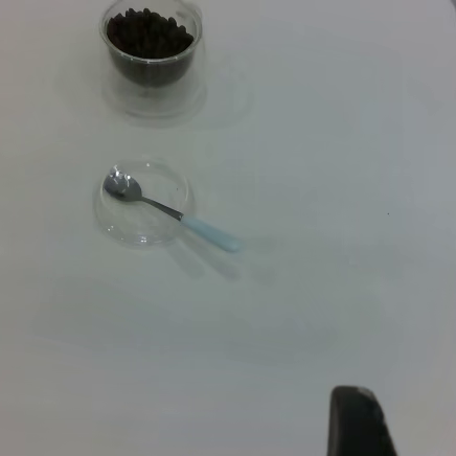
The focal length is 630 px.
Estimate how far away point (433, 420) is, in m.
0.471
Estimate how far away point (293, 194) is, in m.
0.564
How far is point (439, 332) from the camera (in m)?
0.508
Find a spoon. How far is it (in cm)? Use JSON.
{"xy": [119, 183], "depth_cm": 54.9}
